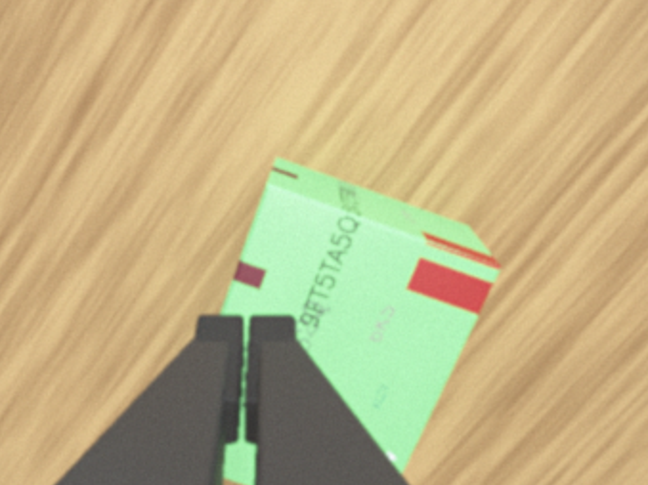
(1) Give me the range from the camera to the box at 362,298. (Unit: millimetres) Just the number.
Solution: 150
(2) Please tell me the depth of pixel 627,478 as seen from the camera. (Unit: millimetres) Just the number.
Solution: 208
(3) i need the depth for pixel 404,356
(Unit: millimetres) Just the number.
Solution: 155
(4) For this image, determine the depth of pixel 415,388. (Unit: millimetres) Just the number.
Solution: 158
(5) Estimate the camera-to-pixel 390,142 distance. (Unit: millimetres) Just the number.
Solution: 174
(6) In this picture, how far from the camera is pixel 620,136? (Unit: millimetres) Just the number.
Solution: 174
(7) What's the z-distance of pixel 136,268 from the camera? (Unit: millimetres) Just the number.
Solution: 185
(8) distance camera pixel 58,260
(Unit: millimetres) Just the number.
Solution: 184
